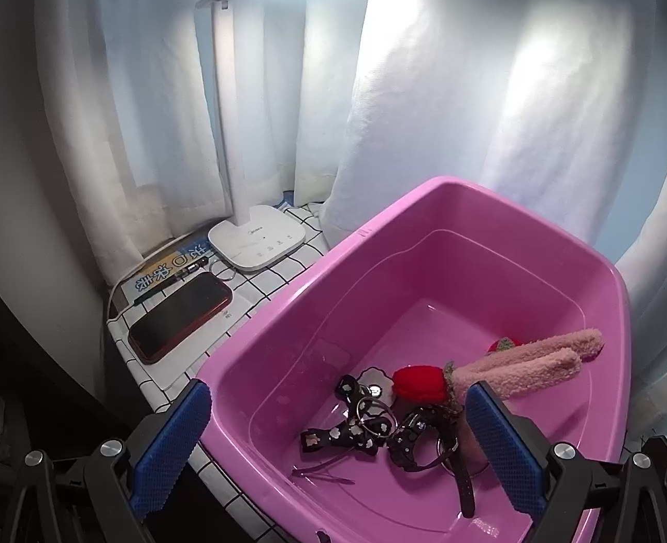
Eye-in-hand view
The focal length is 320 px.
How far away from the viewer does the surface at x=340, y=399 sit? roughly 13.0 inches
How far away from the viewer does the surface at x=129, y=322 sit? roughly 15.9 inches
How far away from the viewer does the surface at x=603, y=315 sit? roughly 9.2 inches
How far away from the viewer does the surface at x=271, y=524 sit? roughly 9.1 inches
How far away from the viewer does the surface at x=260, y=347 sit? roughly 7.3 inches
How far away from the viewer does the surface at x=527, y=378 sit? roughly 7.7 inches
